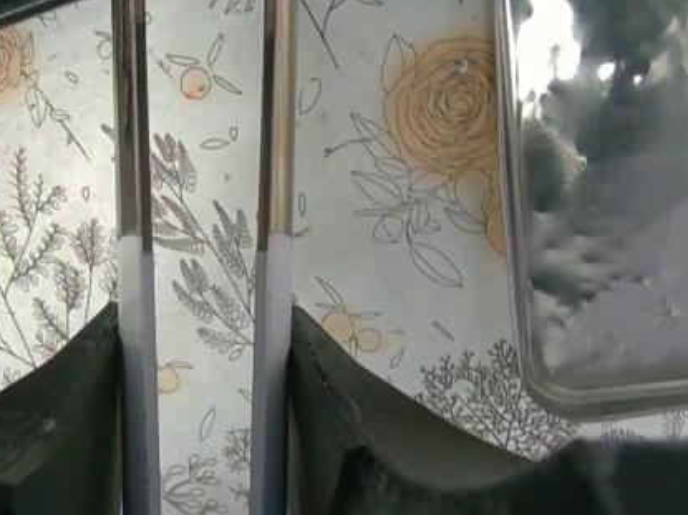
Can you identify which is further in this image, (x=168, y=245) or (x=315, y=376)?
(x=168, y=245)

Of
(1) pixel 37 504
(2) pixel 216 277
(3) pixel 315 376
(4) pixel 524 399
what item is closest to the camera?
(1) pixel 37 504

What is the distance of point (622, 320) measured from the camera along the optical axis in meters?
0.24

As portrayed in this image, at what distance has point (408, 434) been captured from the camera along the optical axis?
8.3cm

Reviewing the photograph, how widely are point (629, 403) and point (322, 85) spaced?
140 millimetres

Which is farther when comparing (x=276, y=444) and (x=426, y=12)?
(x=426, y=12)

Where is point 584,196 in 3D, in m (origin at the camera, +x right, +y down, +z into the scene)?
(0.069, -0.018, 0.226)

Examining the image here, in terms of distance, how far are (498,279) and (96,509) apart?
16.8 cm

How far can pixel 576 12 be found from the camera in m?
0.21

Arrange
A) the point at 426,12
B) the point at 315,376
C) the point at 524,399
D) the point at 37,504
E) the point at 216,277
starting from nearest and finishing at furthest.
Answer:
1. the point at 37,504
2. the point at 315,376
3. the point at 426,12
4. the point at 216,277
5. the point at 524,399

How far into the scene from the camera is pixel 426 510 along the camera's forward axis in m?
0.05

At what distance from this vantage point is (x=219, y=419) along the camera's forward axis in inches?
9.65

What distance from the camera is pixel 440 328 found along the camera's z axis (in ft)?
0.79

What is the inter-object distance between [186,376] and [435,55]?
0.422 ft

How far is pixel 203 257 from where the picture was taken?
225 mm

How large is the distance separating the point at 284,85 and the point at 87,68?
4.12 inches

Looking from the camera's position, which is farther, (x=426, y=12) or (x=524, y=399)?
(x=524, y=399)

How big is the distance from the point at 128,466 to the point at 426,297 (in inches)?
5.49

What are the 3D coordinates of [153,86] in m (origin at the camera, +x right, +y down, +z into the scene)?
(-0.057, -0.051, 0.206)

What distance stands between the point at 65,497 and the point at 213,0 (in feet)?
0.53

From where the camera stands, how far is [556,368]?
0.24 m

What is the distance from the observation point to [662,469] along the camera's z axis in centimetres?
3.7

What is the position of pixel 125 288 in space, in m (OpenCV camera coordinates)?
(-0.035, 0.005, 0.113)
